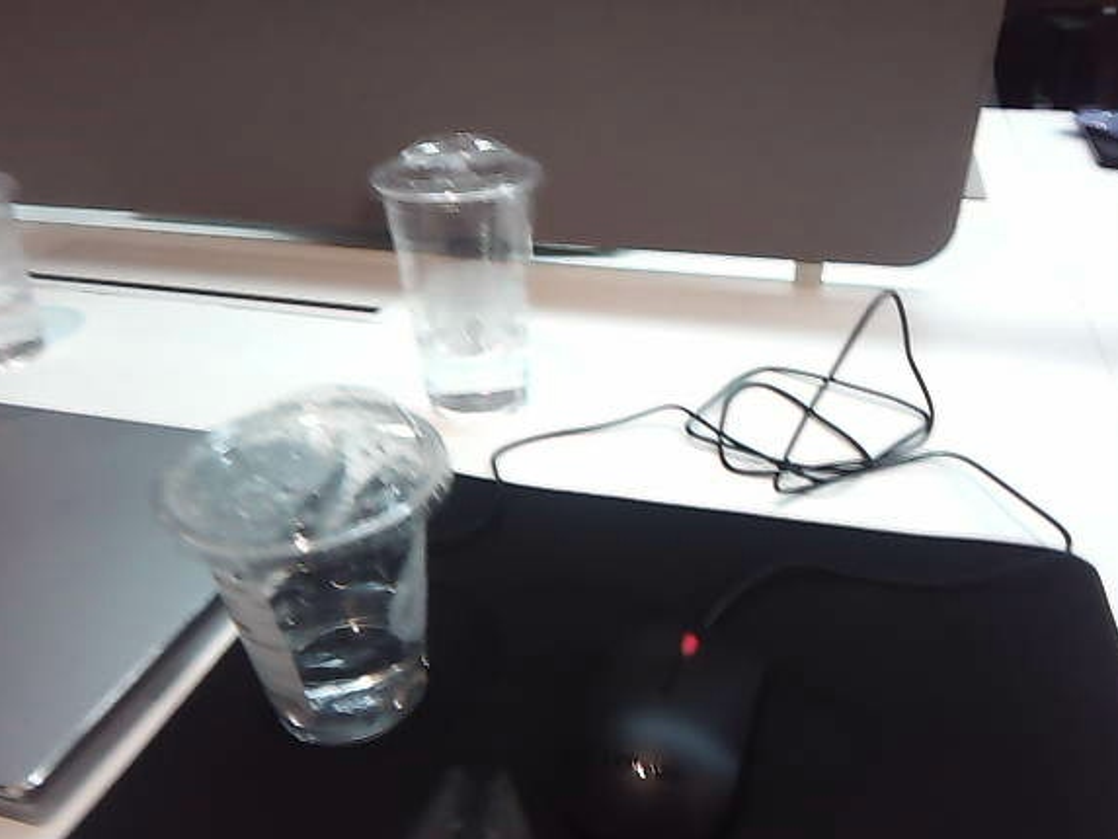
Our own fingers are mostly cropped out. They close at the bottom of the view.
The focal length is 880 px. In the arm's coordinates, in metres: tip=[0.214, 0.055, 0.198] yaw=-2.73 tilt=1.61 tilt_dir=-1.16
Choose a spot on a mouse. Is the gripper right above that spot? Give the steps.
Mouse: at (668, 732)
Going straight down, the gripper lands: below the picture
Offset right in the picture ≈ 0.038 m
Offset up in the picture ≈ 0.152 m
Picture right, in the arm's axes = (cos(yaw), sin(yaw)) = (cos(-2.73), sin(-2.73)) = (-0.916, -0.400)
Picture up, in the arm's axes = (-sin(yaw), cos(yaw)) = (0.400, -0.916)
Move = offset right * picture right + offset up * picture up = 0.038 * (-0.916, -0.400) + 0.152 * (0.400, -0.916) = (0.026, -0.154) m
New position = tip + move = (0.214, 0.055) + (0.026, -0.154) = (0.240, -0.099) m
Length of the move = sqrt(0.026^2 + (-0.154)^2) = 0.156 m
Lined up (within 0.02 m)? 0.156 >= 0.02, so no
